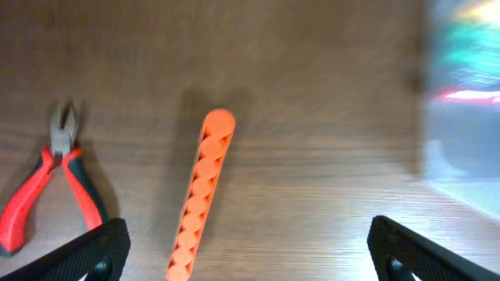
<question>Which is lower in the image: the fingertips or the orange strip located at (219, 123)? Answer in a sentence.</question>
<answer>The fingertips are lower in the image.</answer>
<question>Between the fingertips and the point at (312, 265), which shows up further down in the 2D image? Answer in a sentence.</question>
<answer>In the 2D image, the point at (312, 265) appears further down.</answer>
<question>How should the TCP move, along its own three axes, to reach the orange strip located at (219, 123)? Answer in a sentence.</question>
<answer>Move 19 mm to the left, 11 mm up and 78 mm forward.</answer>
